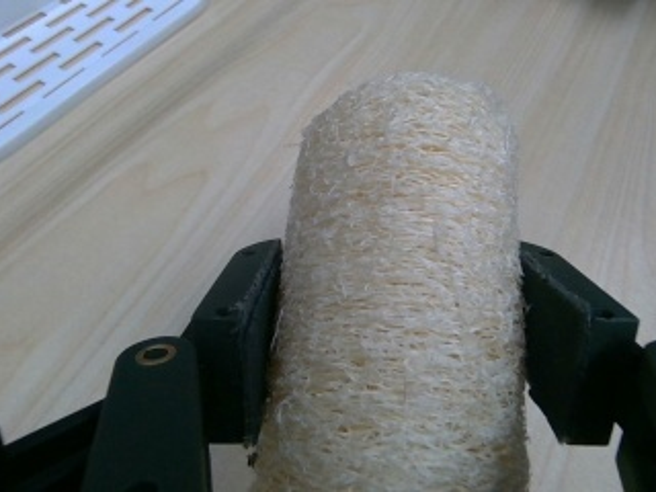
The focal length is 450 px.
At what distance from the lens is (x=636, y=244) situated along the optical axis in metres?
0.165

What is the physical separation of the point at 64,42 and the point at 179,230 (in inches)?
4.64

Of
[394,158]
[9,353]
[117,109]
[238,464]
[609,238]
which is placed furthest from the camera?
[117,109]

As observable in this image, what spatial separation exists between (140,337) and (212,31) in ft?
0.495

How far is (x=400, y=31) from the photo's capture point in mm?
223

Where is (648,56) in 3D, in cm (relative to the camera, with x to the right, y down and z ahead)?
(16.6, -9.8, 22.0)

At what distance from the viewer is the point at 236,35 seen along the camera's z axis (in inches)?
8.51

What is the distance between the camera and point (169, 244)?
0.528 ft

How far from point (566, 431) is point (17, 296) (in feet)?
0.534

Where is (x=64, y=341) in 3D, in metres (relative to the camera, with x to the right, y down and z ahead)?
(-0.083, 0.030, 0.144)

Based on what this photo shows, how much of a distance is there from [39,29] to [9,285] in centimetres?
13.0

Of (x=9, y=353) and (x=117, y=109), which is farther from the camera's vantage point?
(x=117, y=109)

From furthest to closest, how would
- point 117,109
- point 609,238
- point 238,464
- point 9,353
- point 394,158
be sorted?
point 117,109 > point 609,238 > point 9,353 > point 238,464 > point 394,158

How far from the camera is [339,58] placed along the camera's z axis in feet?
0.692

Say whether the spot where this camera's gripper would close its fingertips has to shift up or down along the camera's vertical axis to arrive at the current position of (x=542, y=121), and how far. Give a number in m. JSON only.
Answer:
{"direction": "up", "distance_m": 0.064}

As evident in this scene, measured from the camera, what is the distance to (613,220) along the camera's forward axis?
17.0 centimetres

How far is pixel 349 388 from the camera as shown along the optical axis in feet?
0.188

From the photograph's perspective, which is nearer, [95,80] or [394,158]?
[394,158]

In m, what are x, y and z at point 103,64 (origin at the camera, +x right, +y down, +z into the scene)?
(-0.097, -0.079, 0.197)

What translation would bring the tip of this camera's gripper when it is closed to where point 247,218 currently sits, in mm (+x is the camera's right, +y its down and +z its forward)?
(-46, -18, 54)

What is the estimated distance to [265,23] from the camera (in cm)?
22.1

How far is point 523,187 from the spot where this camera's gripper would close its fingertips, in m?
0.096

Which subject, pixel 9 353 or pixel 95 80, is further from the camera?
pixel 95 80

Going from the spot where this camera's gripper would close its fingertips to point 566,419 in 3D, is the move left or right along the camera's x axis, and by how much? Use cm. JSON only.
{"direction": "right", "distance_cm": 2.1}

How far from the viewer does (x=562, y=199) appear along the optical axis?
175 mm

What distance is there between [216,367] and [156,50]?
0.190 meters

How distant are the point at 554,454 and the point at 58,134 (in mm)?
214
